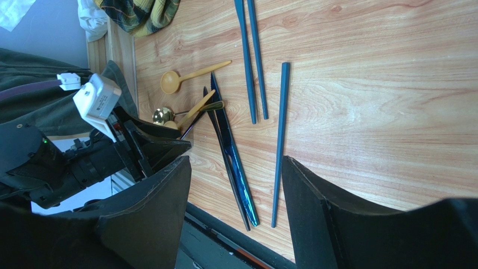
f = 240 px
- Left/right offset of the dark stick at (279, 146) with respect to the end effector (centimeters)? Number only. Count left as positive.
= -4.8
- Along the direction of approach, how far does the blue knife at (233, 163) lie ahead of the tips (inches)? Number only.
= 3.7
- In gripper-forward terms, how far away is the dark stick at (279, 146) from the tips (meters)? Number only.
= 0.076
